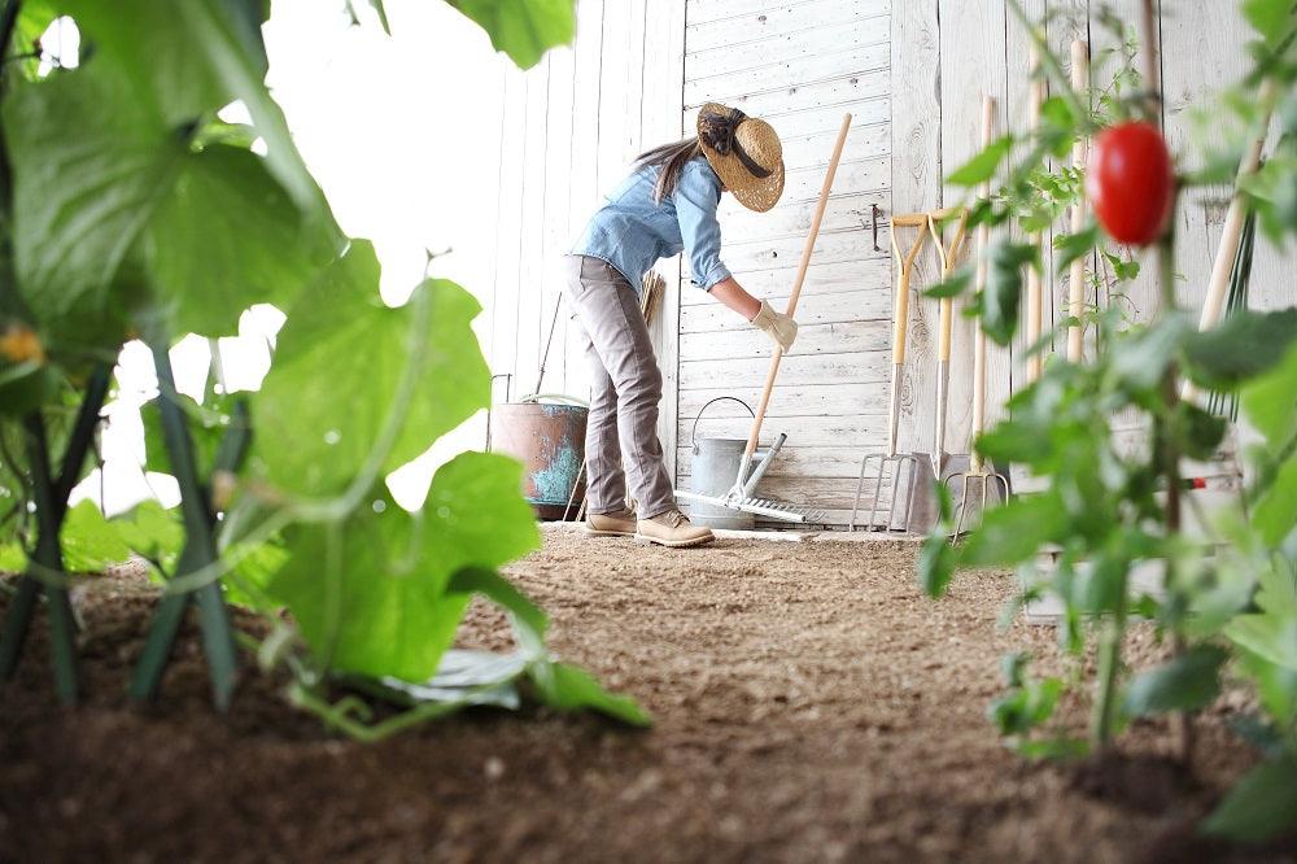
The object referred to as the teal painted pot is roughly 46 cm long.
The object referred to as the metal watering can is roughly 47 cm long.
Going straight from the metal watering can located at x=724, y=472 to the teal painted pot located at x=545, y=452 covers 69 cm.
